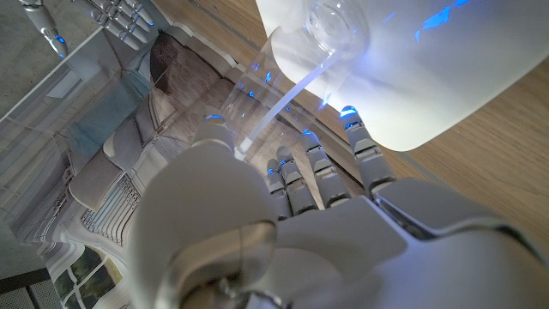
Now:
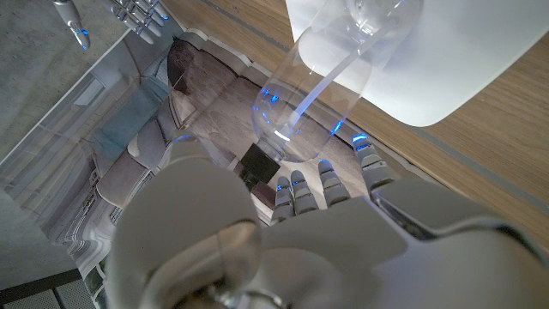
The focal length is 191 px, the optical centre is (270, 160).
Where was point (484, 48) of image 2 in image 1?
[456, 84]
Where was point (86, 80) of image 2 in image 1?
[60, 71]
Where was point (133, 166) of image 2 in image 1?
[108, 166]
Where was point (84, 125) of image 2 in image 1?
[59, 119]
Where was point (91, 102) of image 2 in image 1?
[67, 95]
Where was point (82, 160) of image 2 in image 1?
[56, 155]
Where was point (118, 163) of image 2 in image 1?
[93, 162]
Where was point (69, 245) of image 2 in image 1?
[39, 245]
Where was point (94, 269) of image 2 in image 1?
[65, 272]
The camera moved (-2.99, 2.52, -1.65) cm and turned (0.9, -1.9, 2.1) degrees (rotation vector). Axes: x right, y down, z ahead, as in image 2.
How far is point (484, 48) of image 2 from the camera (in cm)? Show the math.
Match in image 1: (456, 84)
Lens distortion: small, but non-square pixels can throw off triangulation
Depth by eye ≈ 13.4 cm
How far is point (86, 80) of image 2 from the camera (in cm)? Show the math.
Match in image 1: (60, 71)
Lens distortion: small, but non-square pixels can throw off triangulation
Depth by eye ≈ 66.2 cm
